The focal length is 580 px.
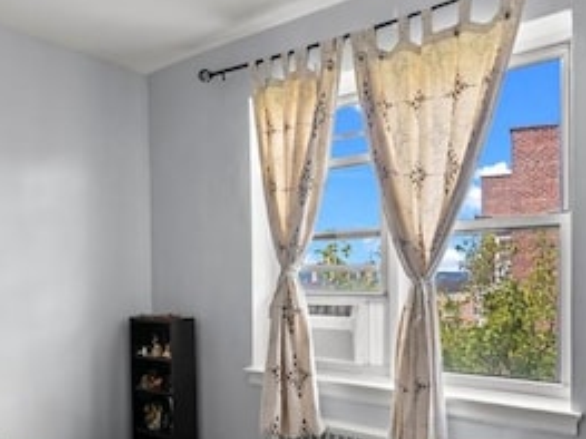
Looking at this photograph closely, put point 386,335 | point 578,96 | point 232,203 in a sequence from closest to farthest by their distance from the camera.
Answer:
point 578,96
point 386,335
point 232,203

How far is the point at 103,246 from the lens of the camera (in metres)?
3.39

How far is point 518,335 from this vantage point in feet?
7.52

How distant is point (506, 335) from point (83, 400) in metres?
2.30

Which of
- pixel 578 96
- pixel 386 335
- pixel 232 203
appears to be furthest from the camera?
pixel 232 203

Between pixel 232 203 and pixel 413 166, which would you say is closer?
pixel 413 166

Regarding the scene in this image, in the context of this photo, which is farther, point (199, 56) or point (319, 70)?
point (199, 56)

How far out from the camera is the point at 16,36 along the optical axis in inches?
124

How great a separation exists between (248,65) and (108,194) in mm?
1122

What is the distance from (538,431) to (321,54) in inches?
71.5

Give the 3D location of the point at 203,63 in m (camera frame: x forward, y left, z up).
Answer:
(3.39, 0.50, 0.84)

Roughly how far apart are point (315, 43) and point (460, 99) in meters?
0.87

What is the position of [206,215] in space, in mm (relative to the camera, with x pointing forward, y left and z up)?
(3300, 493, 5)

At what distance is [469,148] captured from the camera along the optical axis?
7.40ft

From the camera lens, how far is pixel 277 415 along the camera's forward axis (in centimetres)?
262

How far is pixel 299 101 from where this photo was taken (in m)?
2.79

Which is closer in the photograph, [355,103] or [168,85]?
[355,103]

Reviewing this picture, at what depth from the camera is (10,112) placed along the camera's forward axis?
3068mm

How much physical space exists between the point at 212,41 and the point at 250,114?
1.63 ft

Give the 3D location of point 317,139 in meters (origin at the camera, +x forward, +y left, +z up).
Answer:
(2.73, -0.11, 0.34)

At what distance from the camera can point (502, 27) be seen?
7.30ft

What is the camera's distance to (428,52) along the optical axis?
240 cm

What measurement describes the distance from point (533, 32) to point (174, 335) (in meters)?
2.23
